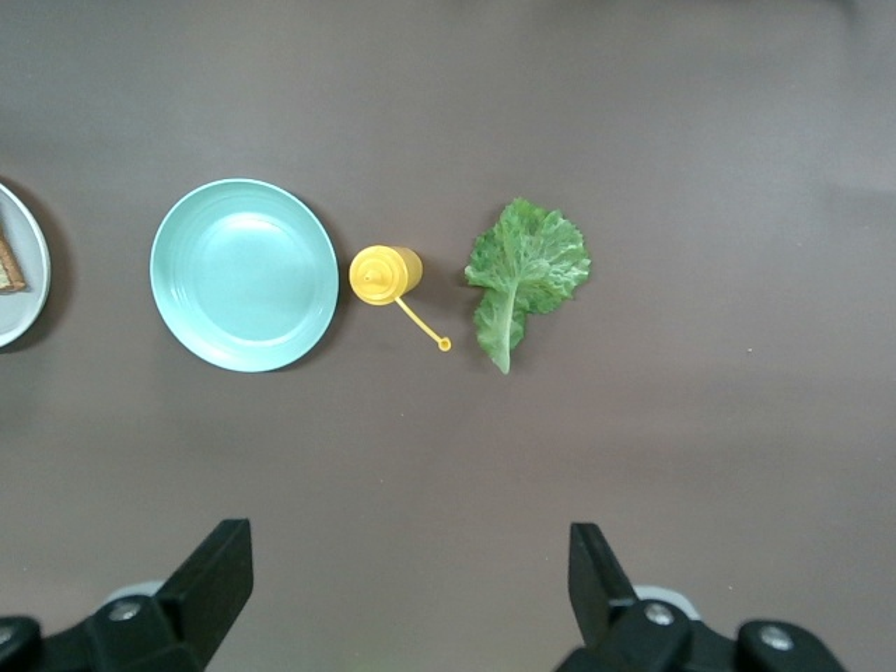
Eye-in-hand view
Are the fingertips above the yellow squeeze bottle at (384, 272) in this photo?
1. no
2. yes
1
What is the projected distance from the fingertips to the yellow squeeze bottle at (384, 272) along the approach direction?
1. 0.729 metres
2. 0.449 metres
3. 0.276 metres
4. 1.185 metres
3
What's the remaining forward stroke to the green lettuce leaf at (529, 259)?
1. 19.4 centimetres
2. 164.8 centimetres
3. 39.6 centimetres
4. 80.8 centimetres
3
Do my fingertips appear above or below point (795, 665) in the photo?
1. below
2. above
2
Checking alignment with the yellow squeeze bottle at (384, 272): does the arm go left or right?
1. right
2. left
2
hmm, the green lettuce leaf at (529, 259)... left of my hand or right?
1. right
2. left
1
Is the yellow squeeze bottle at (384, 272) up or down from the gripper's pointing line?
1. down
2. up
2
